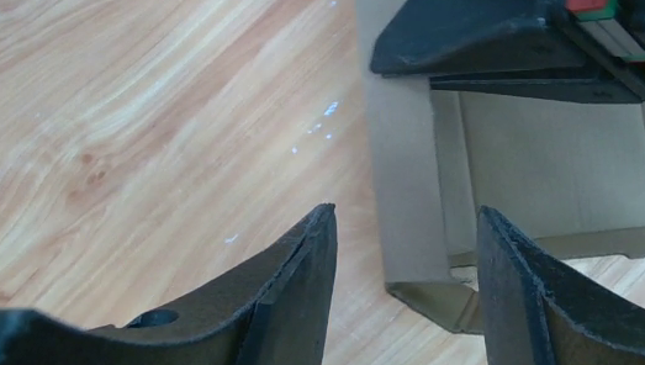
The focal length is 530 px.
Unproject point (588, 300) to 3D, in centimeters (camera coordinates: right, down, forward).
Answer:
(4.2, 1.9, 8.0)

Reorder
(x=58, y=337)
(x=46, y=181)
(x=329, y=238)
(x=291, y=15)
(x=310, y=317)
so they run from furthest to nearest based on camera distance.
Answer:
(x=46, y=181), (x=291, y=15), (x=329, y=238), (x=310, y=317), (x=58, y=337)

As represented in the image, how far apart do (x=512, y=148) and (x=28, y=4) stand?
0.853 feet

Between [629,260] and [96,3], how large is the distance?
29.6cm

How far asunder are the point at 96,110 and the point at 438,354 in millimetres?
208

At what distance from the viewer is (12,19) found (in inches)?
11.87

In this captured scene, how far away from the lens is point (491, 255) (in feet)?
0.391

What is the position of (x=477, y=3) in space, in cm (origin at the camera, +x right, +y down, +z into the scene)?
(4.3, -5.0, 14.1)

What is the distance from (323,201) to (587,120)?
133 mm

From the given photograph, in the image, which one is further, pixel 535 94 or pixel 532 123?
pixel 532 123

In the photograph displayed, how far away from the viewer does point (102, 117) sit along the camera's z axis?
0.288 meters

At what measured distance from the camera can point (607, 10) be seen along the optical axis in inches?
3.56

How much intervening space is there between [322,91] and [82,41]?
12.9cm

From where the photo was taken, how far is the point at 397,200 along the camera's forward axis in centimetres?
16.5

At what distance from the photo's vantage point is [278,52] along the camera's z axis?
10.69 inches

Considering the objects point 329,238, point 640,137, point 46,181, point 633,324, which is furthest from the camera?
point 46,181

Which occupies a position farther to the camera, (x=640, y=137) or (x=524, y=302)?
(x=640, y=137)

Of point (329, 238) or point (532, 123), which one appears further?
point (532, 123)

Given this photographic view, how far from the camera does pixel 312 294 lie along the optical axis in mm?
115

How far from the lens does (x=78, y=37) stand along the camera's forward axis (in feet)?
0.963

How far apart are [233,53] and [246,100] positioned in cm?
2.5

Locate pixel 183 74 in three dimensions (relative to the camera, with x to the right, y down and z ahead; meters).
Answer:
(-0.069, -0.055, 0.281)

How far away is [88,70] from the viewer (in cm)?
29.1
